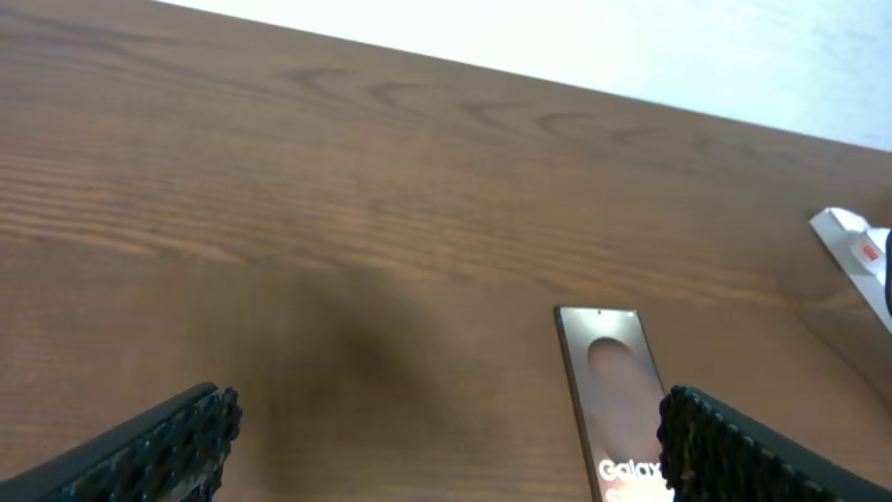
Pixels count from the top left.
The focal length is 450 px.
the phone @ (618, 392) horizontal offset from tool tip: 13.1 cm right
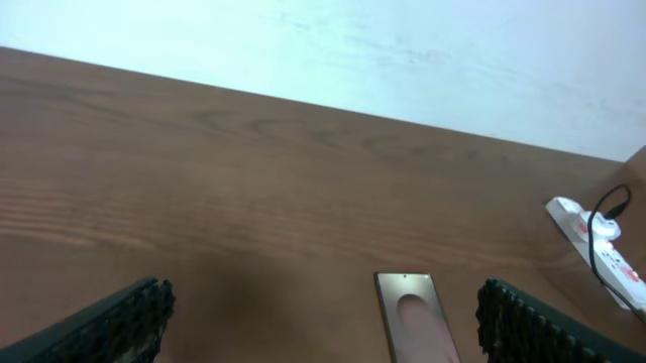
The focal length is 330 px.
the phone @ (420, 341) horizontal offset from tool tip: 10.5 cm right
